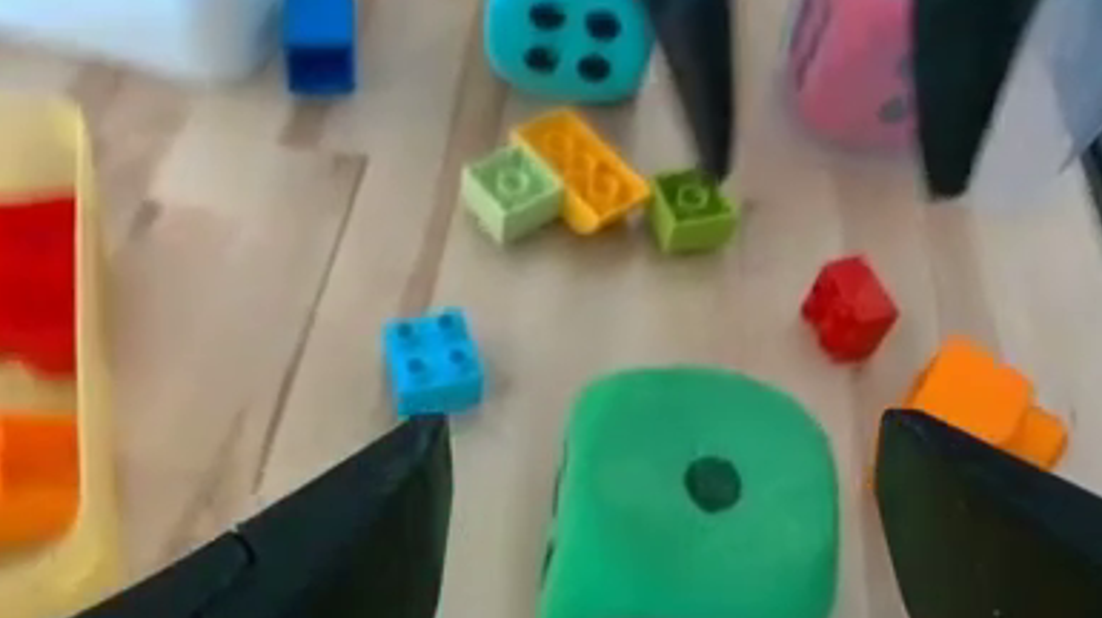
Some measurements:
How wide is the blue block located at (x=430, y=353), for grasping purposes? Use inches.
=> 1.3 inches.
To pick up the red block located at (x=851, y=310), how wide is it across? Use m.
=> 0.033 meters.
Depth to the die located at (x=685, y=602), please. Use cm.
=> 24.7 centimeters.
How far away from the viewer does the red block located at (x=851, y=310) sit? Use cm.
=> 37.5 centimeters.
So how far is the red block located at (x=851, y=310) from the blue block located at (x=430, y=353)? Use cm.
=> 16.8 centimeters.
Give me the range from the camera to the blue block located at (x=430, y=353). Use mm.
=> 348 millimeters.
